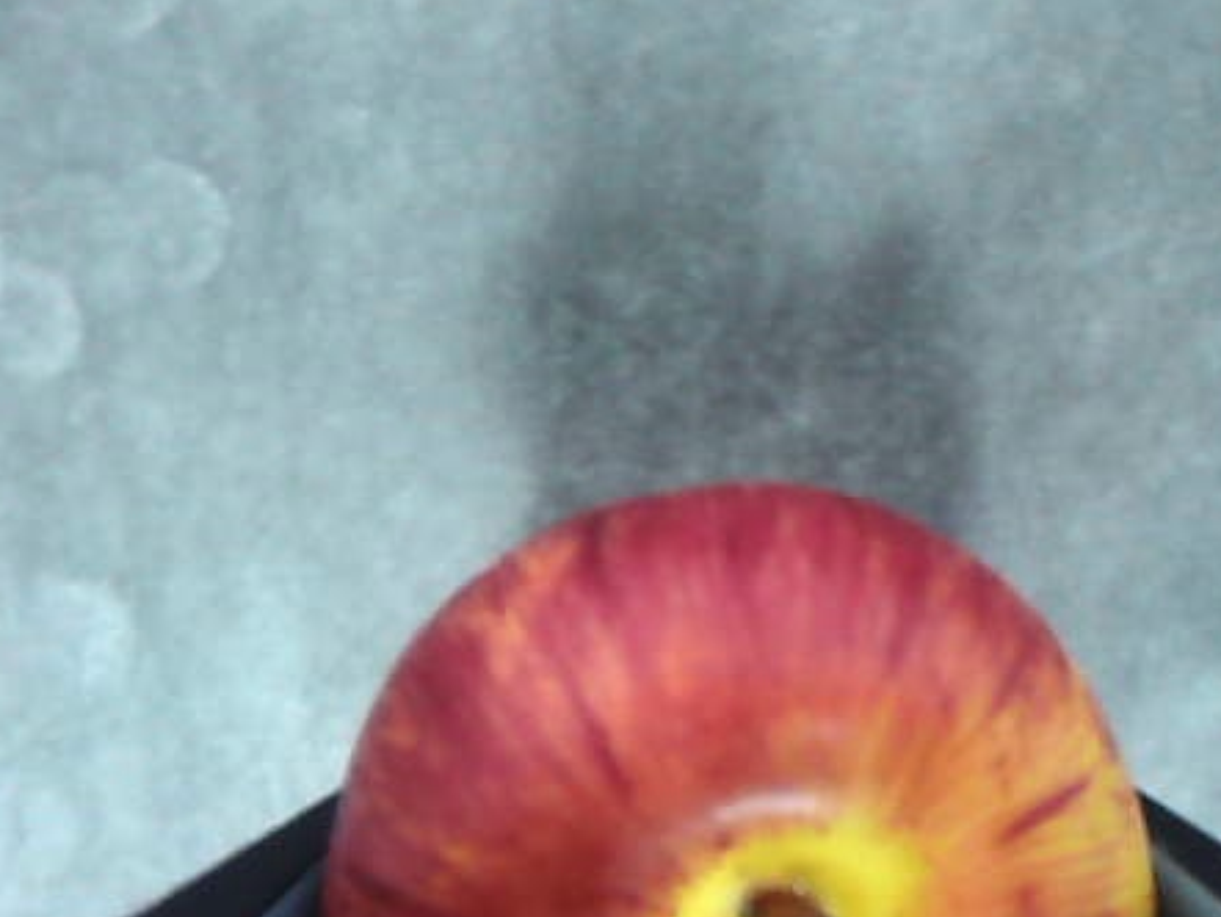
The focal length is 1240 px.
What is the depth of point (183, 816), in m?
0.17
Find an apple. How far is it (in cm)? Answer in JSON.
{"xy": [741, 818], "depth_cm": 8.8}
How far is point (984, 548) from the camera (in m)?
0.15
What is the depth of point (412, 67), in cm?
14.9
